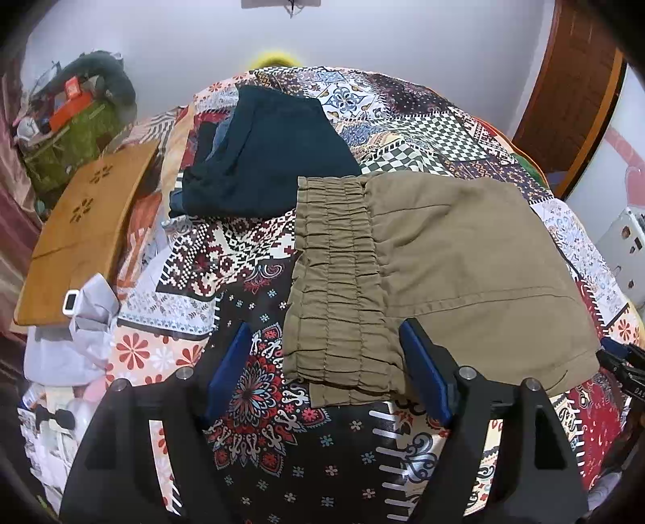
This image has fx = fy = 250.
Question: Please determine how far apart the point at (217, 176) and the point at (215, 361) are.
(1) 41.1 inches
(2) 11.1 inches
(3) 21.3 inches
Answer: 2

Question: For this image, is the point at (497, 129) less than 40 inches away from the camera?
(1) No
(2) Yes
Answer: 1

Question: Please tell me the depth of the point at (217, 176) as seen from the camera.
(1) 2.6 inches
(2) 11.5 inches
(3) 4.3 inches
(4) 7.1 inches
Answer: 2

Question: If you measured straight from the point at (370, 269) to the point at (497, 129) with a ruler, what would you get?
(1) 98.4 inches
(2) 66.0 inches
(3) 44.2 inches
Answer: 1

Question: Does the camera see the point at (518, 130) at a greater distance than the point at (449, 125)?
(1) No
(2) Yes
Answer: 2

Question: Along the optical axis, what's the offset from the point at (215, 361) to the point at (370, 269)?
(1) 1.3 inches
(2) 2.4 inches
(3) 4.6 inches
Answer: 2

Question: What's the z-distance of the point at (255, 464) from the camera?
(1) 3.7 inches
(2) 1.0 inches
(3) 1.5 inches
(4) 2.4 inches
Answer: 1

